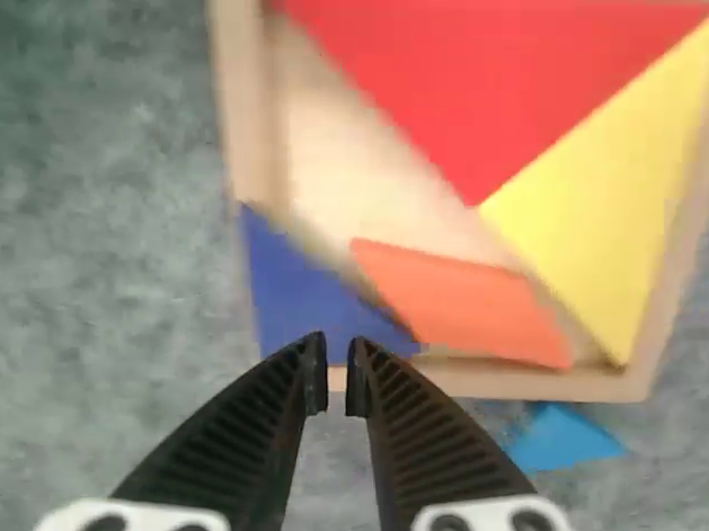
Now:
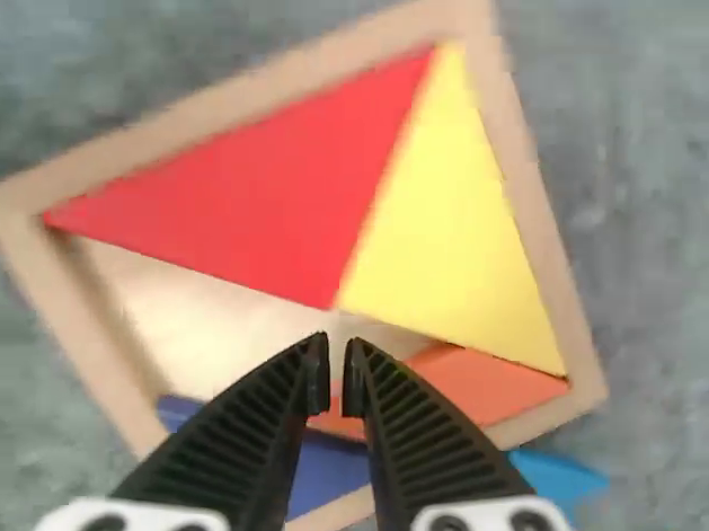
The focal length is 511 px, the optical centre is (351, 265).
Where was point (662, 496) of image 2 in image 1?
[662, 477]
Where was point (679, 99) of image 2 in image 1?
out of view
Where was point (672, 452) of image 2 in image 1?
[687, 444]
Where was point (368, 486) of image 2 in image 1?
hidden
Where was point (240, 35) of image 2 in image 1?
out of view
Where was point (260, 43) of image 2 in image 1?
out of view
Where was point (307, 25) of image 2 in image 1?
out of view
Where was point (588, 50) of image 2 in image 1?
out of view
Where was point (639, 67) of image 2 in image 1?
out of view
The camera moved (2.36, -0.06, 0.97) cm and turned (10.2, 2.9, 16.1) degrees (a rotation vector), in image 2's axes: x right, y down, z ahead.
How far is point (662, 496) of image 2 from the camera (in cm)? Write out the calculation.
Match in image 1: (662, 477)
Lens distortion: small
Without the rotation = (662, 477) rotated by (-10.2, -2.9, -16.1) degrees = (711, 483)
Disparity in x = 711 - 662 = 49 px
Pixels from centre = 711 - 351 = 360 px
Depth = (focal length · move right - pixels from centre · move ahead) / disparity = (511 · 2.36 - 360 · 0.97) / 49 = (1205.96 - 349.2) / 49 = 856.76 / 49 = 17.5 cm
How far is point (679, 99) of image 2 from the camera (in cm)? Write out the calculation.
Match in image 1: out of view, so can't triangulate
Depth ≈ 13.7 cm
